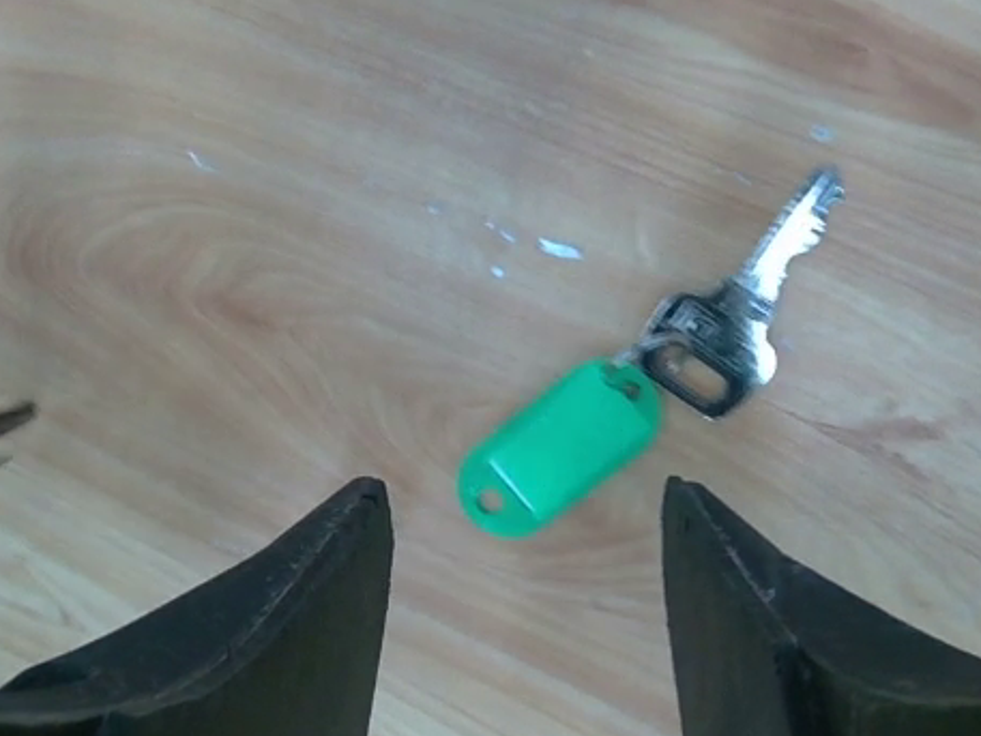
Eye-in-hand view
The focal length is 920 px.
If someone looks at a mirrored copy of this photo, which side, left or right, should they search for the silver key @ (705, 331)?
Answer: left
Going to the silver key @ (705, 331) and then back again, does the gripper move leftward first, in the camera's view?
Answer: no
